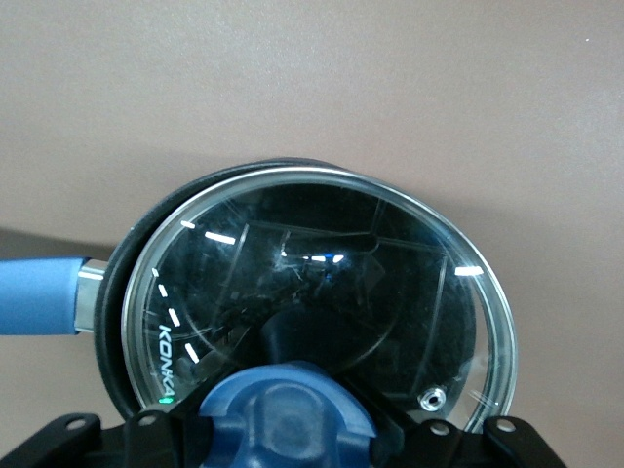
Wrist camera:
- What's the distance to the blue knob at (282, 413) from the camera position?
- 11.6cm
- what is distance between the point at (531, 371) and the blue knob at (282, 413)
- 22.9cm
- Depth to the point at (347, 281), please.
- 16.9cm
